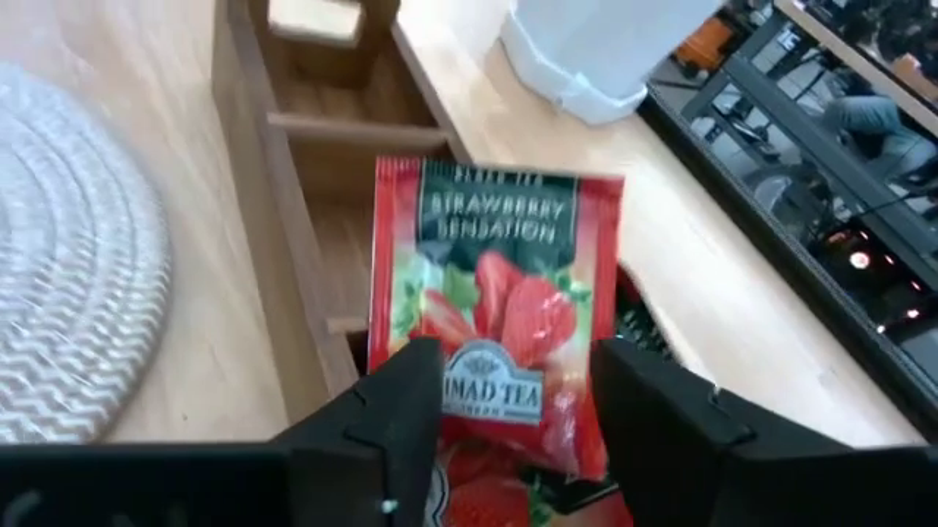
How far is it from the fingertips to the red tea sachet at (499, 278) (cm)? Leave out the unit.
1.7
